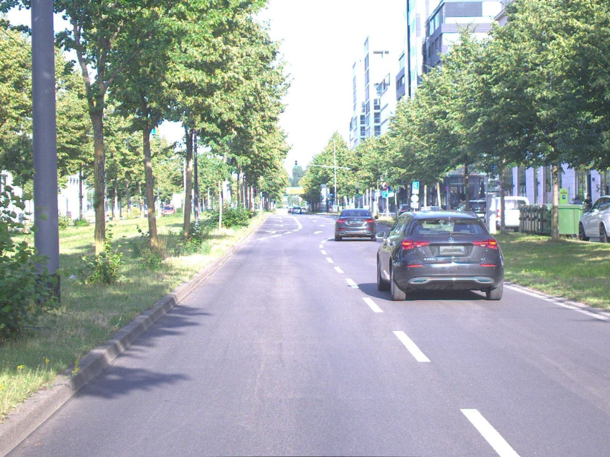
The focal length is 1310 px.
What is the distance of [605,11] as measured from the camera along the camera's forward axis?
3051 centimetres

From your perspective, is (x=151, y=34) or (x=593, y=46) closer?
(x=151, y=34)

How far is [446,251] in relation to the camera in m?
19.8

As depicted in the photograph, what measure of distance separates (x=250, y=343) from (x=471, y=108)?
1485 inches

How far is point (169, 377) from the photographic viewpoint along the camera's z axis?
12.1 m

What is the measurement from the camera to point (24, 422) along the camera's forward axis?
856cm

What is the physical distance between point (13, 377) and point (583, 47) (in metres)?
22.9

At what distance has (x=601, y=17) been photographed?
1218 inches

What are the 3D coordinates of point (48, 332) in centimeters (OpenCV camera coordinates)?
(-250, 102, 1279)

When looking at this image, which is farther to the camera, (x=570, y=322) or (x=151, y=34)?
(x=151, y=34)

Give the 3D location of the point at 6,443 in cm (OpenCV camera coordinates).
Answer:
(-176, 126, 770)

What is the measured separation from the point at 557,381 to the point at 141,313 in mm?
6698

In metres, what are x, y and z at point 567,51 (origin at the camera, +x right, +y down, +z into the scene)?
(6.10, -4.09, 30.38)

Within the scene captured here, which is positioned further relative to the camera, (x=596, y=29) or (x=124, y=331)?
(x=596, y=29)

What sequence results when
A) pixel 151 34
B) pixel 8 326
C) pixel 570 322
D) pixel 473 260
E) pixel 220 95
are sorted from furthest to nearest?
1. pixel 220 95
2. pixel 151 34
3. pixel 473 260
4. pixel 570 322
5. pixel 8 326

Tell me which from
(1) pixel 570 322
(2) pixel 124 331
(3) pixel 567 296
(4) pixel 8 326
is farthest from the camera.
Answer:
(3) pixel 567 296

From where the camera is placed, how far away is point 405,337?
1550 cm

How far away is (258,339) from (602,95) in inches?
720

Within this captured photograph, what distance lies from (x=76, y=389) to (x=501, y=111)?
32.6 metres

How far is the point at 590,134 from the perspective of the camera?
33.7 meters

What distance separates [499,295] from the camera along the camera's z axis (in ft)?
66.9

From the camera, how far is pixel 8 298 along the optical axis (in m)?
12.0

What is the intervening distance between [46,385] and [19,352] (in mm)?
2273
